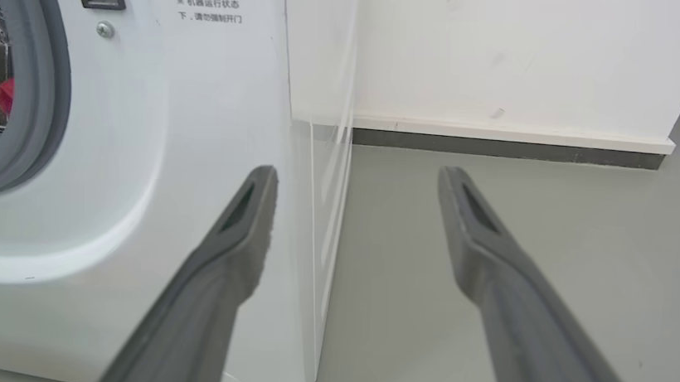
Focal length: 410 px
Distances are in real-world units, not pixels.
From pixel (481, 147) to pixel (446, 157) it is 8.1 cm.
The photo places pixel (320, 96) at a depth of 31.3 cm.
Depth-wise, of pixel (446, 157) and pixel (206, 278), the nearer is pixel (206, 278).
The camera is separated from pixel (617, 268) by 68.6 cm.
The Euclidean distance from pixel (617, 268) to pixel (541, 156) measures 29.8 cm.
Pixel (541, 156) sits 89.7 cm from the camera.
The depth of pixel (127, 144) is 26.8 cm.
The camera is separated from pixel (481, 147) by 90.5 cm.
